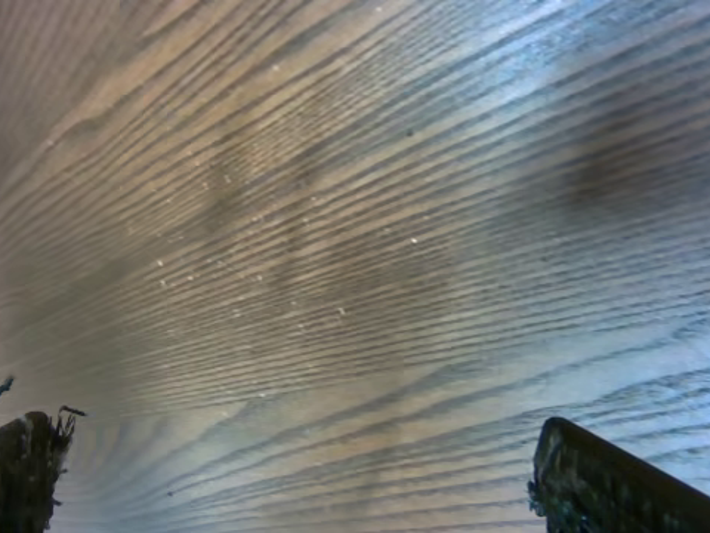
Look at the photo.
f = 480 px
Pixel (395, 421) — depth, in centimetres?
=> Roughly 19.6 cm
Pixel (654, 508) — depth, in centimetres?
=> Roughly 7.0 cm
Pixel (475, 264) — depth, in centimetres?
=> Roughly 16.0 cm
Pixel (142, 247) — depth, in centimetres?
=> Roughly 22.8 cm
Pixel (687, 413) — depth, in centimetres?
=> Roughly 14.8 cm
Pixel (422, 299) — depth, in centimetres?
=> Roughly 17.2 cm
